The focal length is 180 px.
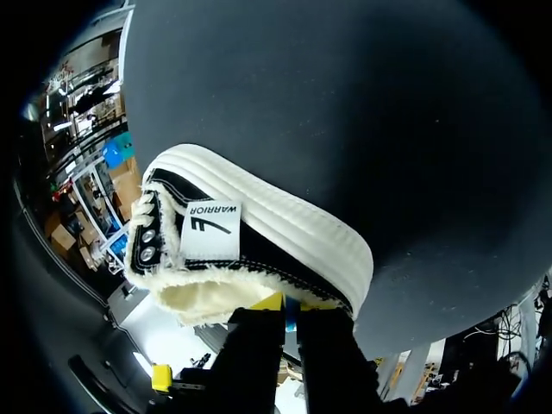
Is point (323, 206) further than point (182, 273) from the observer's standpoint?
Yes

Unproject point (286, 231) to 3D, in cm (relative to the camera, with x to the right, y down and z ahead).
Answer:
(0.0, 0.6, 9.5)

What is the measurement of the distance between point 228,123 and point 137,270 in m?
0.111

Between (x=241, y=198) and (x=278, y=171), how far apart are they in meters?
0.029

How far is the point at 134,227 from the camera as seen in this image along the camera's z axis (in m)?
0.099

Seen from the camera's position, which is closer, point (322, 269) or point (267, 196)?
point (322, 269)

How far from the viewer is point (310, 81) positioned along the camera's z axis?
0.220 ft

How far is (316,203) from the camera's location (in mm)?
109

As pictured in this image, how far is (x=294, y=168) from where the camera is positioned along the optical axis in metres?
0.103

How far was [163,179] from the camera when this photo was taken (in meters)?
0.121

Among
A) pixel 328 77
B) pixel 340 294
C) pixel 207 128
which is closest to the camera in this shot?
pixel 328 77

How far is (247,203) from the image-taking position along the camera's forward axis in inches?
4.10

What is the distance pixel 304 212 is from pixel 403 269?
0.074 metres

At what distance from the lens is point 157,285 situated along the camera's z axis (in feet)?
0.239

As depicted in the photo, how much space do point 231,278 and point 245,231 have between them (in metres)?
0.026

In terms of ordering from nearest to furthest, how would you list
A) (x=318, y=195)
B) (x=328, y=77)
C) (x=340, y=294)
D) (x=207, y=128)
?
(x=328, y=77)
(x=340, y=294)
(x=318, y=195)
(x=207, y=128)

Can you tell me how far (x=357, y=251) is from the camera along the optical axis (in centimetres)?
9.6

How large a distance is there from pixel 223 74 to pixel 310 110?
0.069 meters

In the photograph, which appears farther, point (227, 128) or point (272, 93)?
point (227, 128)

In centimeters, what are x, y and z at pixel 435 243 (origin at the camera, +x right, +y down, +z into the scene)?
(8.1, 1.3, 7.4)

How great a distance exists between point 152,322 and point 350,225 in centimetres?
352.9

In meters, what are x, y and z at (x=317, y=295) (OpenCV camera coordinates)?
(0.014, 0.035, 0.079)

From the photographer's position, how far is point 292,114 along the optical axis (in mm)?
83
